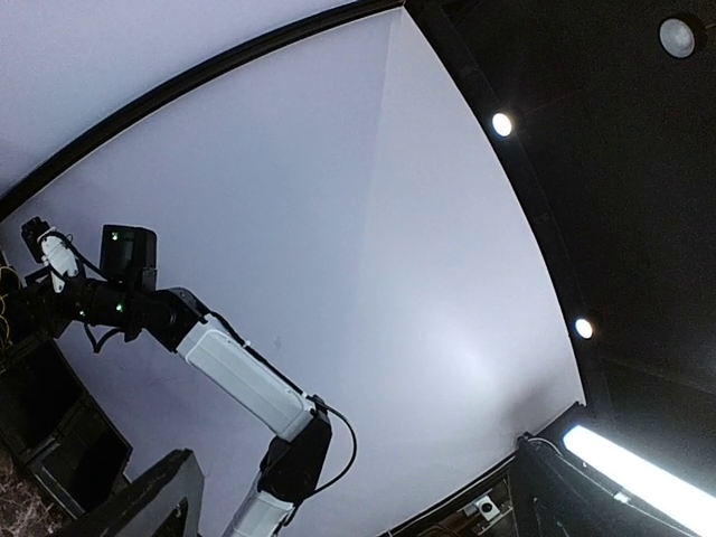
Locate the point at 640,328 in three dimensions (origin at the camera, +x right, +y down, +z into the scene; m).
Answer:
(2.052, 0.410, 2.142)

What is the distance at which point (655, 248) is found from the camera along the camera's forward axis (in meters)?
1.84

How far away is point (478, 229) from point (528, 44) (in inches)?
83.08

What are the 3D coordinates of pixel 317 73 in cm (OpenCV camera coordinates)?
(-6.0, -37.5, 66.6)

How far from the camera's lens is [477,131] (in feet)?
2.37

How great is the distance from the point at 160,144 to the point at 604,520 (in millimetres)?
745

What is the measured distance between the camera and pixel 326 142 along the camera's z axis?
0.67 m

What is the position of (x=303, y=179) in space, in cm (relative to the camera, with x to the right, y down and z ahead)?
(-8.0, -16.1, 66.8)

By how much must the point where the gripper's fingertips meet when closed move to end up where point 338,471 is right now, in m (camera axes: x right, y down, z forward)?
(-0.023, 0.346, 0.599)

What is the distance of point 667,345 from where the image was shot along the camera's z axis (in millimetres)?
1944

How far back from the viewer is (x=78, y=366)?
0.60 metres

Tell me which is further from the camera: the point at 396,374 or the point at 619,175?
the point at 619,175

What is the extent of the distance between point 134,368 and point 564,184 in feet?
8.82

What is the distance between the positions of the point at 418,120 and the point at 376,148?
4.25 inches

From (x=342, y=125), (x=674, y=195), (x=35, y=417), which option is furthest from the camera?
(x=674, y=195)

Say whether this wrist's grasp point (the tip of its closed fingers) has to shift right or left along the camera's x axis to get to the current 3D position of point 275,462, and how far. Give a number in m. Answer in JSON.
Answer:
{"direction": "left", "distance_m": 0.092}

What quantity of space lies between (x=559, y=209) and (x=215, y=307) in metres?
2.61

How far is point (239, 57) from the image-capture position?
2.029 ft

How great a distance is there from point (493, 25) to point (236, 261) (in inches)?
101.33

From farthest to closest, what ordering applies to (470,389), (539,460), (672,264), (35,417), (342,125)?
(672,264), (470,389), (342,125), (35,417), (539,460)

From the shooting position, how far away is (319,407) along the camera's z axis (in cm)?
46.6

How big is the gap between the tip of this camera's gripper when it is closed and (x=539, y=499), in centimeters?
4.9

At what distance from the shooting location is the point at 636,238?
1.95 m

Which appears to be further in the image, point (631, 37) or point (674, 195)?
point (674, 195)

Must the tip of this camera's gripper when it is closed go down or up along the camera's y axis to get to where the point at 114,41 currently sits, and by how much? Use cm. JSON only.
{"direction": "up", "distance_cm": 37.6}

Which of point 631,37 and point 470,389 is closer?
point 470,389

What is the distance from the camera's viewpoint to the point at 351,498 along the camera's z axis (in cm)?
70.2
